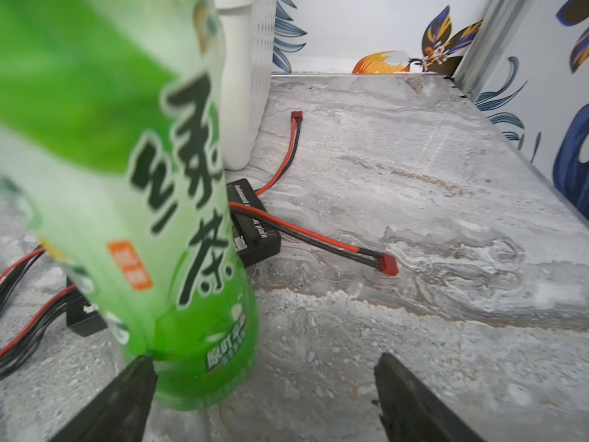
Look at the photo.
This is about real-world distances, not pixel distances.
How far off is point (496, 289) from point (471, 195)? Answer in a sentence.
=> In the real scene, point (471, 195) and point (496, 289) are separated by 3.6 in, point to point.
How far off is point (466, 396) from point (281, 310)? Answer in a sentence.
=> In the real scene, point (281, 310) and point (466, 396) are separated by 4.3 in, point to point.
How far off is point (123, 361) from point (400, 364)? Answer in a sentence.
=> In the real scene, point (400, 364) and point (123, 361) are separated by 5.7 in, point to point.
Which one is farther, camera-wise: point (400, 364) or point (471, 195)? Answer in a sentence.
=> Of point (400, 364) and point (471, 195), the one farther from the camera is point (471, 195).
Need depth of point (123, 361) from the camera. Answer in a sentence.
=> As far as I can tell, point (123, 361) is 5.6 in from the camera.
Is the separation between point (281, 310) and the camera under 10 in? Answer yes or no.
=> yes
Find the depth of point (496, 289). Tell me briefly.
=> The camera is separated from point (496, 289) by 7.8 in.
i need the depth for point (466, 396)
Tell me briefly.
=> Point (466, 396) is at a depth of 6.1 in.
